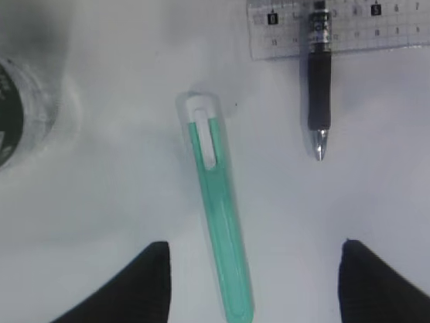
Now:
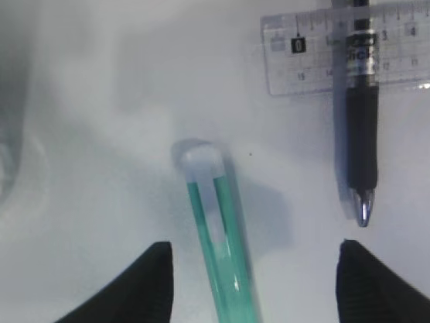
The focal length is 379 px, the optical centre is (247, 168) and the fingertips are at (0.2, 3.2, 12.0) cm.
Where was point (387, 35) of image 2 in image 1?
[336, 13]
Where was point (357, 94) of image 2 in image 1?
[316, 57]
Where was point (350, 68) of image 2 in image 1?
[311, 37]
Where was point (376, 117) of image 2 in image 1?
[329, 74]
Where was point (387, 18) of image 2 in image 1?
[337, 1]
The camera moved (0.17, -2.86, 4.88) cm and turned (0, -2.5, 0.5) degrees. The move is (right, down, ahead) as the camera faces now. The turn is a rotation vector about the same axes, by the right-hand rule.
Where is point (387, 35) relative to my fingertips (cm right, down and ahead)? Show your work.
Match in image 1: (336, 13)
Lens distortion: small
Without the rotation = (336, 13) rotated by (0, 2.5, -0.5) degrees = (352, 10)
Parallax in x = 352 − 387 = -35 px
Pixels from centre = 352 − 247 = 105 px
Depth = (focal length × move right − pixels from centre × move ahead) ÷ parallax = (379 × 0.17 − 105 × 4.88) ÷ (-35) = (64.43 − 512.4) ÷ (-35) = -447.97 ÷ (-35) = 12.8 cm
Right of the camera = (x − centre x) × depth ÷ focal length = (387 − 247) × 12.8 ÷ 379 = 4.7 cm
Down from the camera = (y − centre y) × depth ÷ focal length = (35 − 168) × 12.8 ÷ 379 = -4.5 cm
From the fingertips = (right, down, depth) − fingertips = (4.7, -4.5, 12.8) − (0.2, 3.2, 12.0) = (4.5, -7.7, 0.8) cm
Between the fingers? no
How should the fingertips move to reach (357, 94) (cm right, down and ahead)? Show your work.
Match in image 1: (316, 57)
Lens distortion: small
Without the rotation = (316, 57) rotated by (0, 2.5, -0.5) degrees = (332, 55)
Parallax in y = 55 − 94 = -39 px
Pixels from centre = 55 − 168 = -113 px
Depth = (focal length × move down − pixels from centre × move ahead) ÷ parallax = (379 × (-2.86) − (-113) × 4.88) ÷ (-39) = (-1083.94 − (-551.44)) ÷ (-39) = -532.5 ÷ (-39) = 13.7 cm
Right of the camera = (x − centre x) × depth ÷ focal length = (357 − 247) × 13.7 ÷ 379 = 4.0 cm
Down from the camera = (y − centre y) × depth ÷ focal length = (94 − 168) × 13.7 ÷ 379 = -2.7 cm
From the fingertips = (right, down, depth) − fingertips = (4.0, -2.7, 13.7) − (0.2, 3.2, 12.0) = (3.8, -5.9, 1.7) cm
Between the fingers? no
